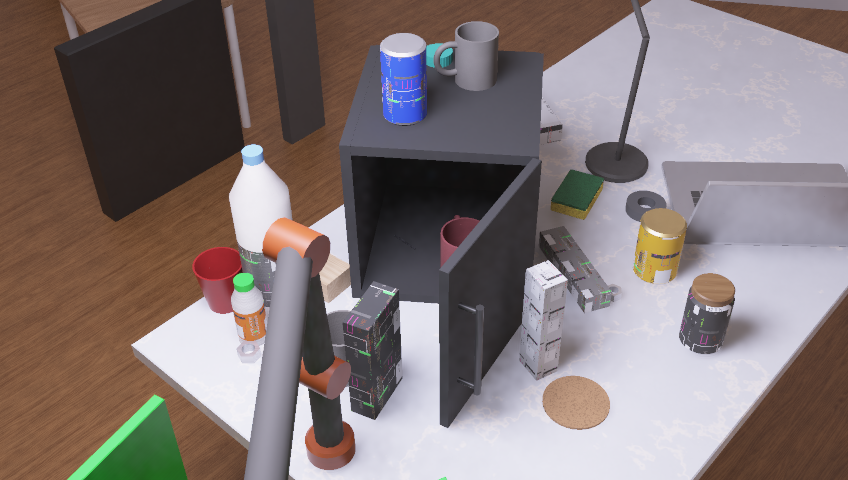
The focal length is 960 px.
How far away from the viewer does the bottle near (248, 309) sit, in metres? Number only. 1.46
Which is further off, the surface at (379, 97) or the surface at (193, 445)? surface at (193, 445)
What's the 3D distance the mug near (472, 56) to the can near (404, 78), in metres? Number only. 0.14
How far from the camera would you say the mug near (472, 56) is, in metres? Number only. 1.46
How far is the surface at (193, 445) to the bottle near (248, 309), in metres? Number only. 0.84
